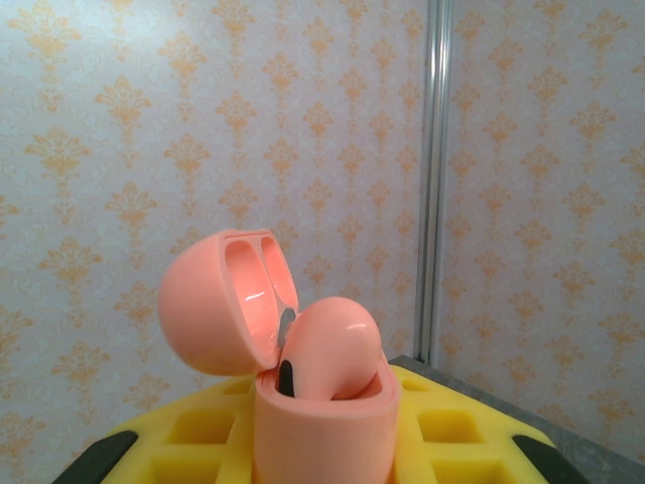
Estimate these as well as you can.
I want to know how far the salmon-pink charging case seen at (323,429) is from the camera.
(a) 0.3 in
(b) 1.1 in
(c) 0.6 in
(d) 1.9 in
d
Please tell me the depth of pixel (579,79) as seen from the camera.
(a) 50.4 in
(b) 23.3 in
b
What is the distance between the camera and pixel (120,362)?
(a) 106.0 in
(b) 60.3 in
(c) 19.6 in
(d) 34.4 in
c
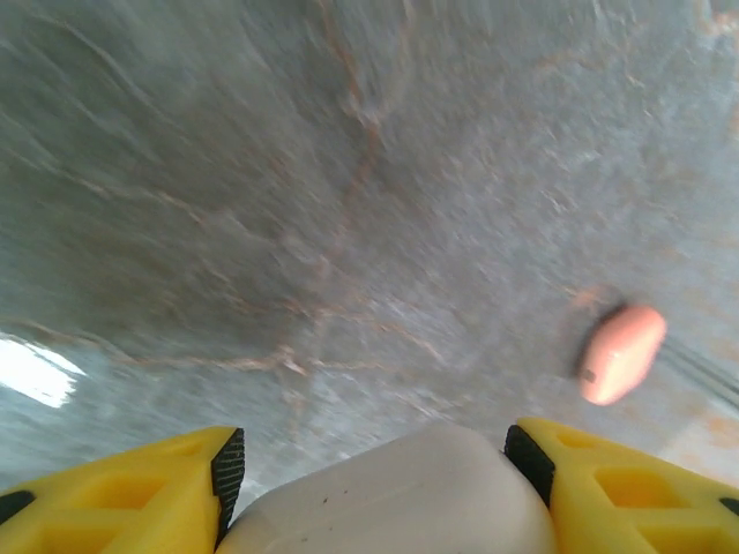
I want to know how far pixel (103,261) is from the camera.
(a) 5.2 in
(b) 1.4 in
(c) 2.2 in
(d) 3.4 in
d
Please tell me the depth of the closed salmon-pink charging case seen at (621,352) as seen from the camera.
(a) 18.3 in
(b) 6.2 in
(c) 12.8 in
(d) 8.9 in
d
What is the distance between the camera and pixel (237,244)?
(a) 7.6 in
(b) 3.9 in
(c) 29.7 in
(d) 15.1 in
b
